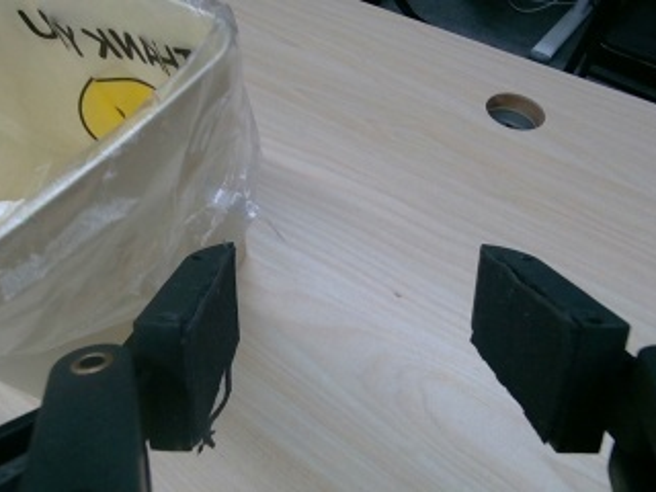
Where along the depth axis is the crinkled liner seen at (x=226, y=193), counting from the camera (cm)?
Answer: 19.6 cm or so.
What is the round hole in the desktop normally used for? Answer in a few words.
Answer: Passing cables through the desk
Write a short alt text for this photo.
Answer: Open gripper above a wooden desk beside a lined bin
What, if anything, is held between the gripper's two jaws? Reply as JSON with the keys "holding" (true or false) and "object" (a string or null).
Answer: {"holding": false, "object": null}
